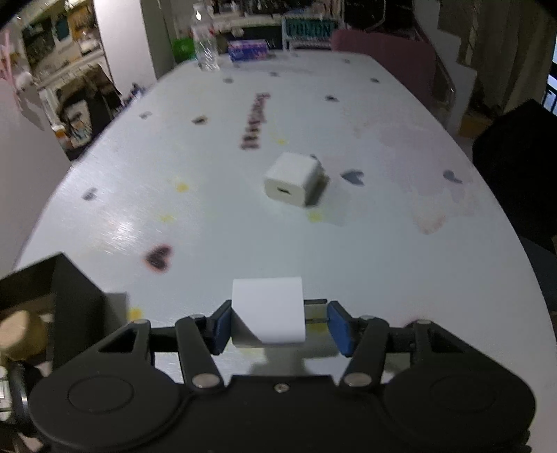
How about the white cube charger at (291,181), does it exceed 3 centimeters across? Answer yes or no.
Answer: Yes.
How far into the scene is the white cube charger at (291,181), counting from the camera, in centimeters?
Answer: The depth is 24.2 centimeters.
